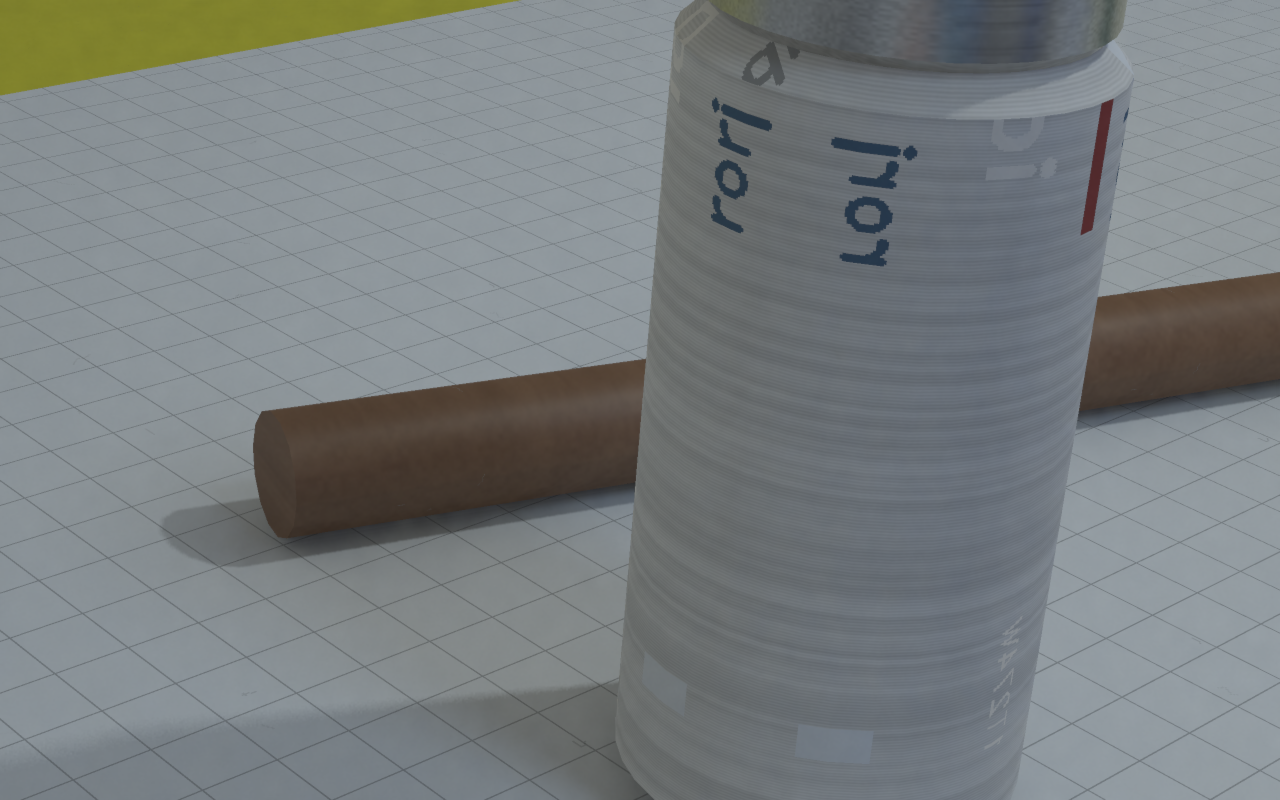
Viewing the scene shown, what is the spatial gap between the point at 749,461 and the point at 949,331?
3.6cm

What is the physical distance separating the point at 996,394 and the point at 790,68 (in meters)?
0.06

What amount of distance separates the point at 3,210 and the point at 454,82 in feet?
0.54

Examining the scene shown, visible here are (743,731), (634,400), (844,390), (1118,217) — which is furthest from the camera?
(1118,217)

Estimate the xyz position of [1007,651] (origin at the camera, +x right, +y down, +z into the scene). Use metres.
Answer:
(0.057, 0.039, 0.388)

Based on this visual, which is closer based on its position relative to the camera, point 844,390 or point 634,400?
point 844,390

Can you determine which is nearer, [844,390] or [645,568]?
[844,390]

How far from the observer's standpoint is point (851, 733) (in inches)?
15.03

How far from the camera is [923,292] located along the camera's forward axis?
351 millimetres

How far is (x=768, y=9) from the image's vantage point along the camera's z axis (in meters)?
0.35

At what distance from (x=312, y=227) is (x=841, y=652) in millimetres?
291

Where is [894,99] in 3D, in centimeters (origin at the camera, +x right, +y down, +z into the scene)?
(3.4, -4.1, 34.1)

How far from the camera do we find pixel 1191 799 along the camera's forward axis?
1.398ft

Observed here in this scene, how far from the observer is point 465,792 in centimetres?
41.2

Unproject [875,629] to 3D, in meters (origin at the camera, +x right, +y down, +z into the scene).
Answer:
(0.035, 0.034, 0.374)

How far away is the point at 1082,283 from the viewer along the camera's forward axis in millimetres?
366

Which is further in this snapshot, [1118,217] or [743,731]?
[1118,217]

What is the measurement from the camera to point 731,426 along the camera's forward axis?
369mm

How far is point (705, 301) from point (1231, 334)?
0.768 feet

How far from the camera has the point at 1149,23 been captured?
0.86m

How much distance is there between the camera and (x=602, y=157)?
2.281 ft

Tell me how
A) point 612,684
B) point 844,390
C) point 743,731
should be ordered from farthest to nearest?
point 612,684 → point 743,731 → point 844,390

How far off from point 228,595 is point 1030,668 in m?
0.15
